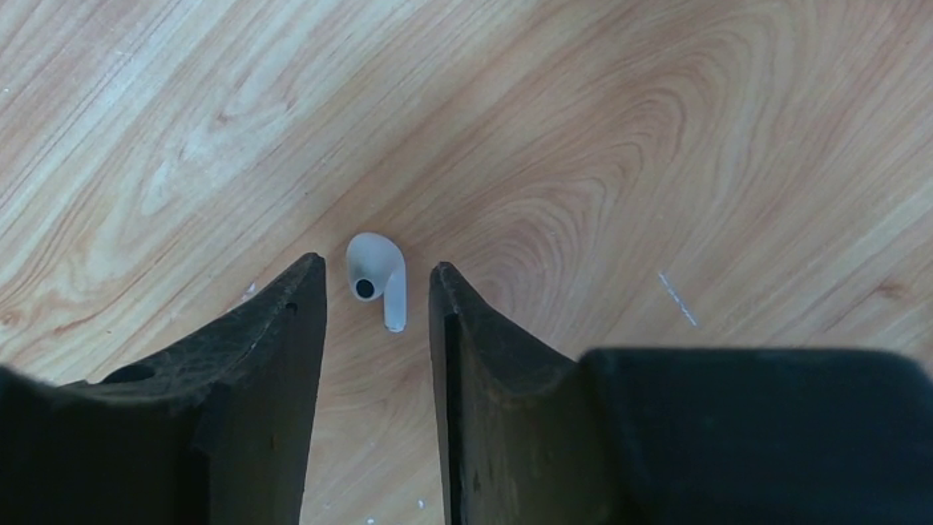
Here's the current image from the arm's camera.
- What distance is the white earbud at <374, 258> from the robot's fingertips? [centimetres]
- 0.9 centimetres in a straight line.
